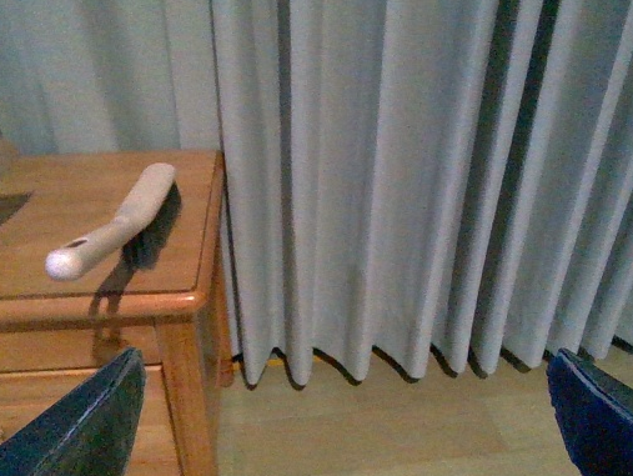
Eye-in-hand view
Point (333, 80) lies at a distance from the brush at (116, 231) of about 46cm.
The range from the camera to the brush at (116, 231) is 43cm.
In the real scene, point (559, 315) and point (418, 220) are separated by 44cm, point to point.
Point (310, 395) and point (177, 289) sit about 63cm from each other.
